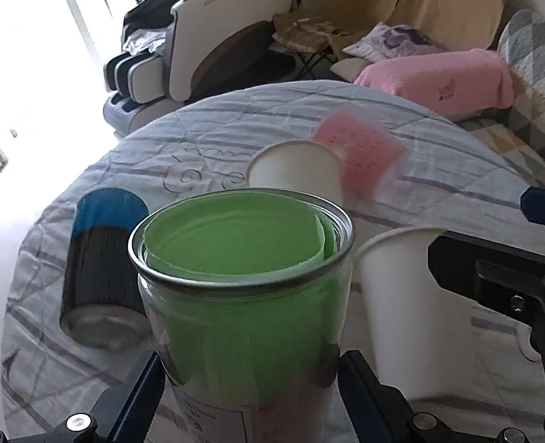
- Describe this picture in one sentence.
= A black gripper is around a clear cup with green inside it, over a grey patterned table with white cups, a pink cup and a blue-and-black can.
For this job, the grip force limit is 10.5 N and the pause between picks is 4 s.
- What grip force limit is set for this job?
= 10.5 N
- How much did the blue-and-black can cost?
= Can't tell from the photo.
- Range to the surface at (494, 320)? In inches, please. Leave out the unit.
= 7.4
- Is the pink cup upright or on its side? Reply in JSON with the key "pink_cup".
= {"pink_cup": "on its side"}
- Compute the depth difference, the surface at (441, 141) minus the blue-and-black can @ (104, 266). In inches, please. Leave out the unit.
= 5.0
